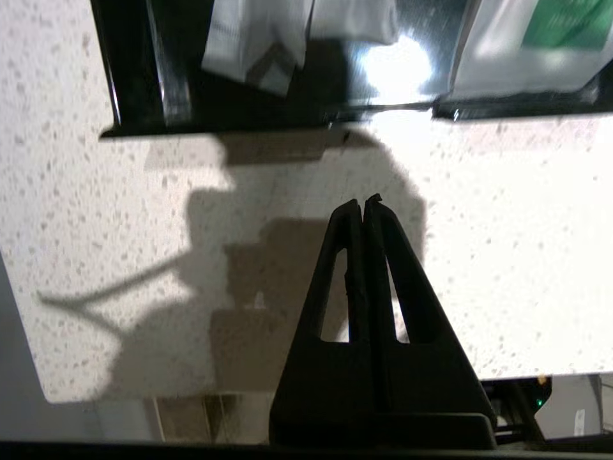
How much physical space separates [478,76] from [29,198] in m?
0.230

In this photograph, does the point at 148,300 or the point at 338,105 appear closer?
the point at 338,105

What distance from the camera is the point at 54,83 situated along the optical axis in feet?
0.673

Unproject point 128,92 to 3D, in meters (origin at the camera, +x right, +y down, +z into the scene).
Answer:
(-0.069, -0.053, 0.165)

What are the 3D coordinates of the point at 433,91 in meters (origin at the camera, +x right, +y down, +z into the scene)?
(0.060, -0.065, 0.193)

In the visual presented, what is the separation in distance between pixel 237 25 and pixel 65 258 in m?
0.151

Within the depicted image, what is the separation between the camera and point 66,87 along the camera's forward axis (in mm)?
205

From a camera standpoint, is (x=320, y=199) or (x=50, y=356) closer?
(x=320, y=199)

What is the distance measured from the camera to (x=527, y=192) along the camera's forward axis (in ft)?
0.659

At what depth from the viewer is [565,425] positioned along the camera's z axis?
0.969 meters

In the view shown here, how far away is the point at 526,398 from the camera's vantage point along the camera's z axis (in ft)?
2.970

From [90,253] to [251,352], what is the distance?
0.101m

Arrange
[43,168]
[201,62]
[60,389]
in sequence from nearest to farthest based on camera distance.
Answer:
[201,62] → [43,168] → [60,389]

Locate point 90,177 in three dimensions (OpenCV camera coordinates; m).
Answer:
(-0.109, -0.026, 0.216)

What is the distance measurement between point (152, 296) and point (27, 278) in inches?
2.71

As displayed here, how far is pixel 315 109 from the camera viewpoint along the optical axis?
0.645ft

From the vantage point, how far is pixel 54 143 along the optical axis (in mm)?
213

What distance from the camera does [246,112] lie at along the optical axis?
19.4 centimetres

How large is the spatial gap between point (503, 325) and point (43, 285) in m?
0.252

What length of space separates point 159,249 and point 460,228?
0.157m

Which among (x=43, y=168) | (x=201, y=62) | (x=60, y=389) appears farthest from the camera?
(x=60, y=389)

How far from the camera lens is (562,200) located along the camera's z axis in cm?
20.1
